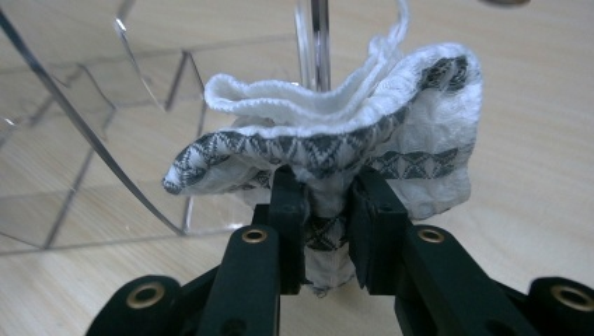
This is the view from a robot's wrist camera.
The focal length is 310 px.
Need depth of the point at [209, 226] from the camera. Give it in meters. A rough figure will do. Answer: It's 0.18 m away.
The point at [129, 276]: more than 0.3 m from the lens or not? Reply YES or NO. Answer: NO
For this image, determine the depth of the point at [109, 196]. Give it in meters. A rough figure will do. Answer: About 0.20 m.
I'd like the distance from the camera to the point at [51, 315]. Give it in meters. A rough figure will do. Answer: Roughly 0.15 m from the viewpoint.
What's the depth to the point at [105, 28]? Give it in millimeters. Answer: It's 339 mm away.
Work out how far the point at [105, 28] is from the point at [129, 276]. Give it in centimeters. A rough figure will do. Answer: About 30 cm apart.
